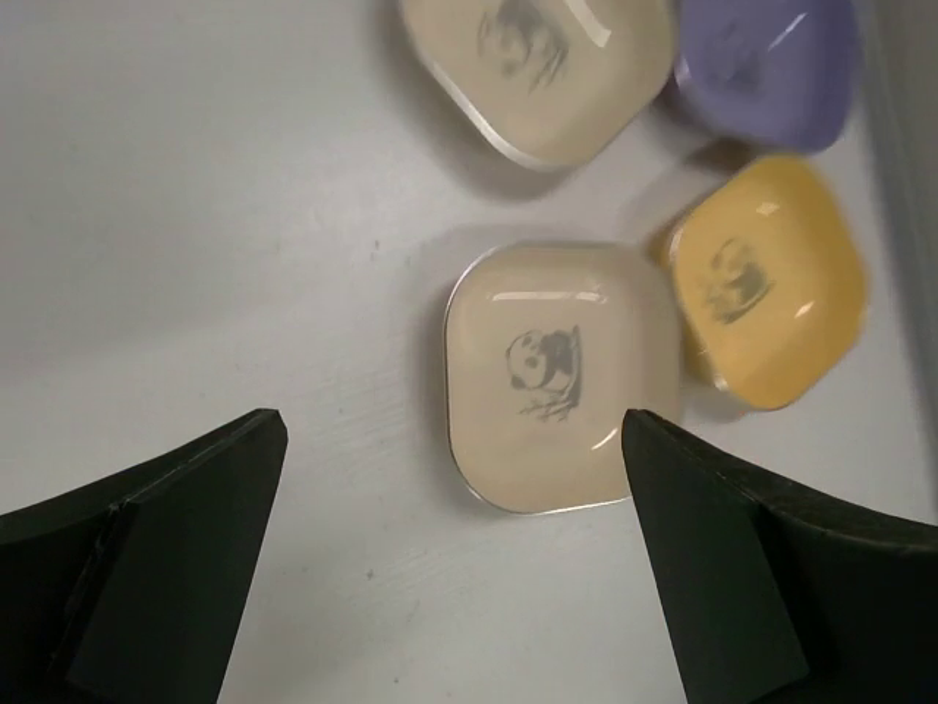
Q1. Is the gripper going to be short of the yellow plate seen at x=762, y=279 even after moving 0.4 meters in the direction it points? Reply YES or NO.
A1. NO.

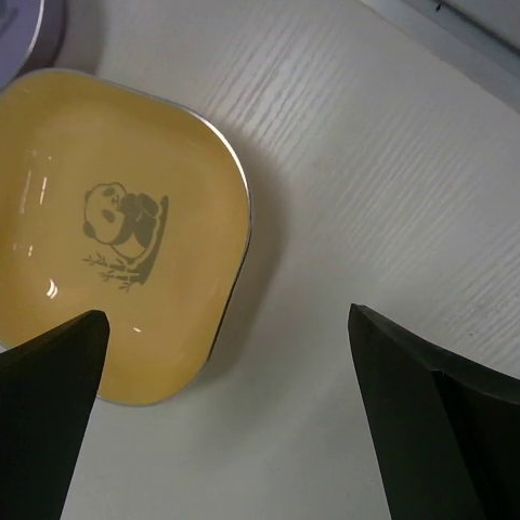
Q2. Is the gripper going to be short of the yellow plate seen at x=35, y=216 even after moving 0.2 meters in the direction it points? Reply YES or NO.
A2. NO.

